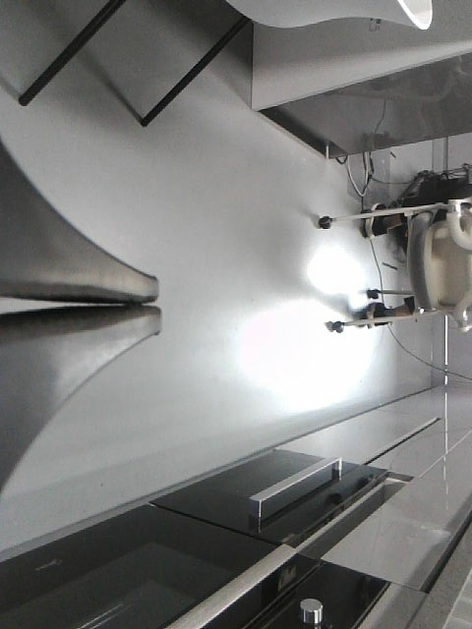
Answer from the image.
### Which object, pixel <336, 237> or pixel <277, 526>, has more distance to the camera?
Pixel <336, 237> is farther.

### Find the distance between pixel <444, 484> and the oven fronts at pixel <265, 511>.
Somewhere around 0.52 m.

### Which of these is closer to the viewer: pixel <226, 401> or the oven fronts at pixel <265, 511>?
The oven fronts at pixel <265, 511> is closest.

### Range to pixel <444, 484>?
Its depth is about 1.31 m.

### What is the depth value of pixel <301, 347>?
Close to 2.09 m.

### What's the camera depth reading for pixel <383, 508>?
It's about 1.15 m away.

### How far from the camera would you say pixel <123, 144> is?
Its depth is about 1.29 m.

